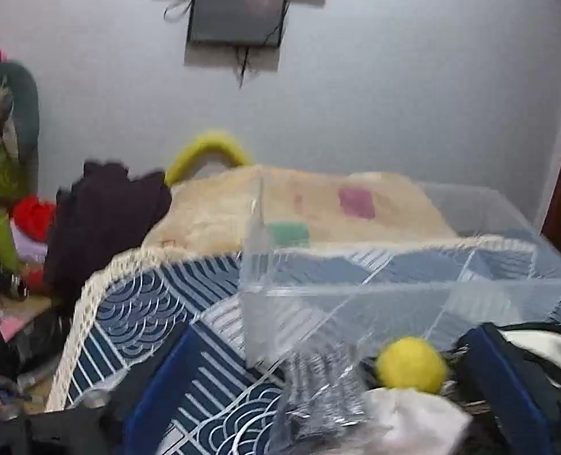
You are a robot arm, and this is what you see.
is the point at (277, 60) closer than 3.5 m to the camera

yes

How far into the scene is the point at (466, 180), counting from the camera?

1.79 m

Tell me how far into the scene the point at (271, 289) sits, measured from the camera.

0.20 m

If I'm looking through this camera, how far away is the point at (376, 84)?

1.50 m

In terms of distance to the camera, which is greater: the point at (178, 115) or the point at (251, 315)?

the point at (178, 115)

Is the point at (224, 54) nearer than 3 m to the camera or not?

yes

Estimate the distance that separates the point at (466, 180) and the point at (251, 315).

1.94 m

